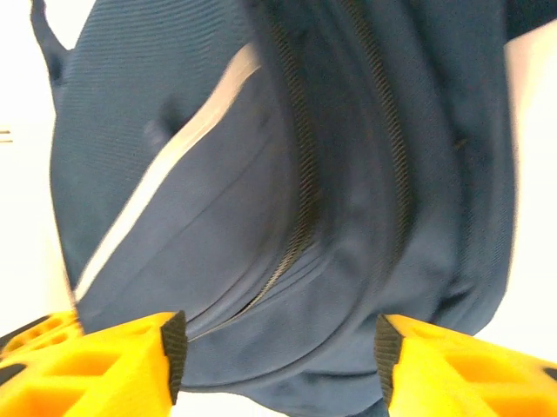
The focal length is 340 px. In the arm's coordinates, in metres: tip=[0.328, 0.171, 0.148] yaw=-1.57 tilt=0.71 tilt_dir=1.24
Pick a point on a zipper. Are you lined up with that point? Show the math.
Zipper: pixel (401, 165)
Going straight down, the gripper lands at: (383, 256)
Error right in the picture ≈ 0.001 m
Error up in the picture ≈ 0.038 m
Picture right, in the arm's axes = (cos(yaw), sin(yaw)) = (cos(-1.57), sin(-1.57)) = (0.001, -1.000)
Picture up, in the arm's axes = (-sin(yaw), cos(yaw)) = (1.000, 0.001)
Move = error right × picture right + error up × picture up = 0.001 × (0.001, -1.000) + 0.038 × (1.000, 0.001) = (0.038, -0.001) m
Target = tip + move = (0.328, 0.171) + (0.038, -0.001) = (0.366, 0.170) m
Distance to move = √(0.038² + (-0.001)²) = 0.038 m
Lined up (within 0.02 m)? 0.038 ≥ 0.02, so no
